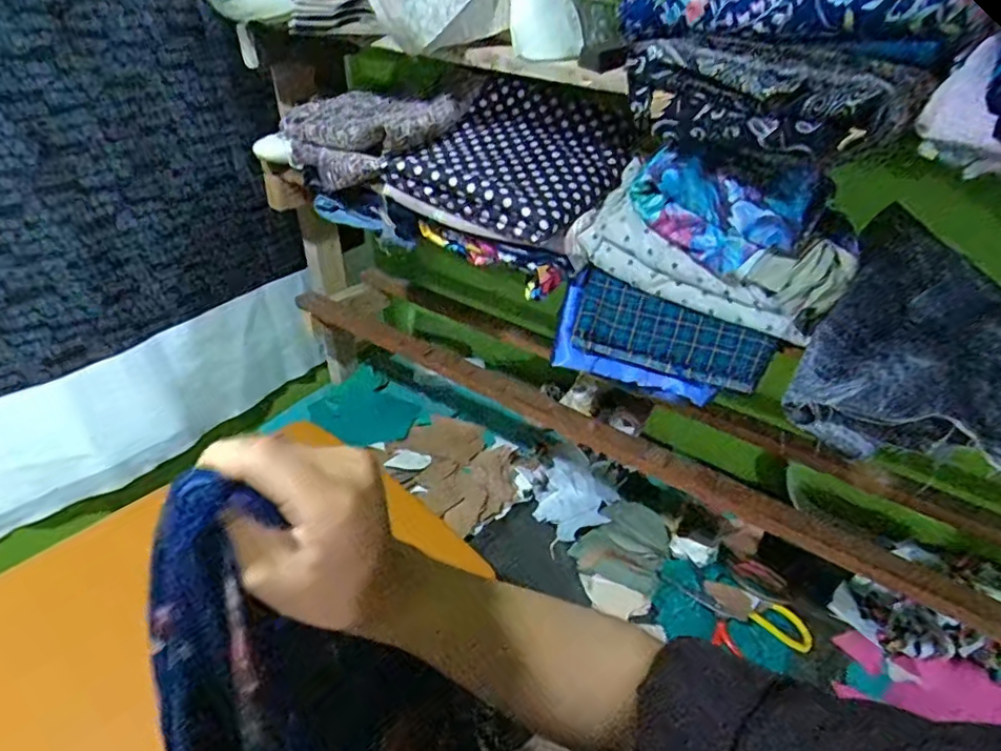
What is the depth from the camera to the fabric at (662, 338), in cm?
66.3
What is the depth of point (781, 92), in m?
0.472
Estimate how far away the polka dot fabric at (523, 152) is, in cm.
74.1
